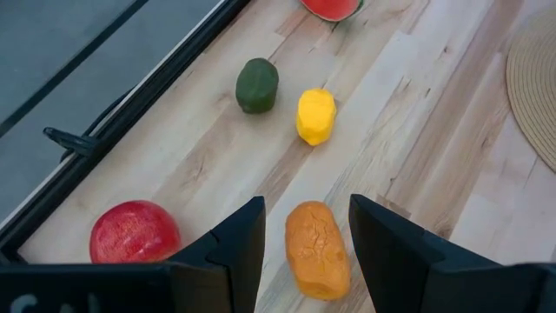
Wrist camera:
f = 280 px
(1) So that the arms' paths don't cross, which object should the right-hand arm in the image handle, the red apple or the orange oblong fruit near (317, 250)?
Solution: the orange oblong fruit
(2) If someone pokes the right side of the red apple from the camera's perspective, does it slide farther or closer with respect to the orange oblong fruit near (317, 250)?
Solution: farther
